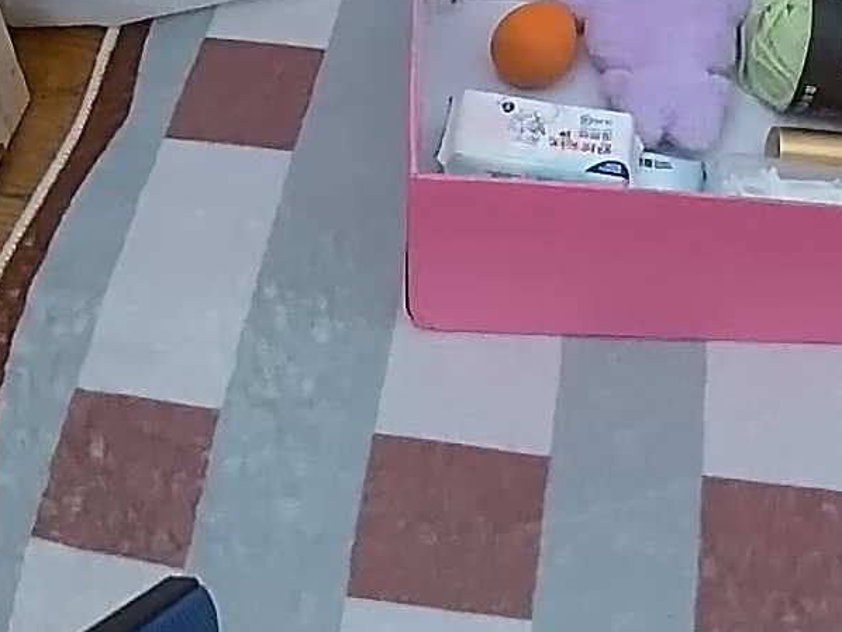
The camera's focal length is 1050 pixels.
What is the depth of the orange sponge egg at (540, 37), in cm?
51.4
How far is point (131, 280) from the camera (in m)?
0.437
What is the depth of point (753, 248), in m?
0.387
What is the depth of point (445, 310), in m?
0.427
